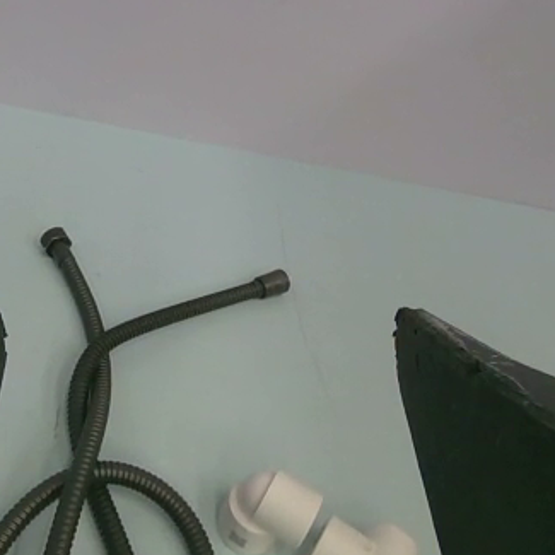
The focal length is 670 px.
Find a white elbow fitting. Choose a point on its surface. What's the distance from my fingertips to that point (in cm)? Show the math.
Where the fingertips would meet: pixel (197, 323), depth ~ 14.9 cm
White elbow fitting: pixel (270, 508), depth ~ 37.7 cm
Forward = object depth - fingertip depth = 37.7 - 14.9 = 22.8 cm
Right of the fingertips ~ 3.9 cm
Down from the fingertips ~ 13.2 cm
Total distance = sqrt(forward**2 + right**2 + down**2) = sqrt(22.8**2 + 3.9**2 + 13.2**2) = 26.6 cm
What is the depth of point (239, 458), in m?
0.45
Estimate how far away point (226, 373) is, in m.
0.51
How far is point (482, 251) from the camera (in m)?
0.71
